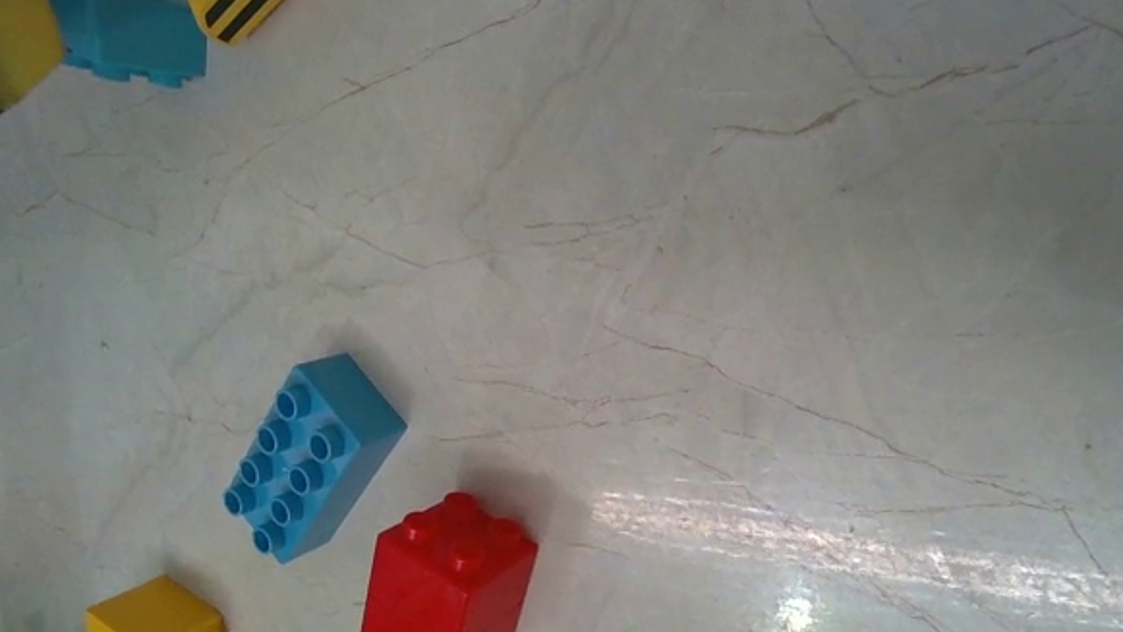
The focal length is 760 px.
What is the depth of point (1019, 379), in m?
0.144
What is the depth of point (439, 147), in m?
0.197
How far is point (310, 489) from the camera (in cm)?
21.9
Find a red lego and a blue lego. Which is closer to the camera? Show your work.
Red lego: at (453, 567), depth ~ 19.2 cm
Blue lego: at (329, 431), depth ~ 21.3 cm
Comparison: 19.2 < 21.3
Closer: red lego
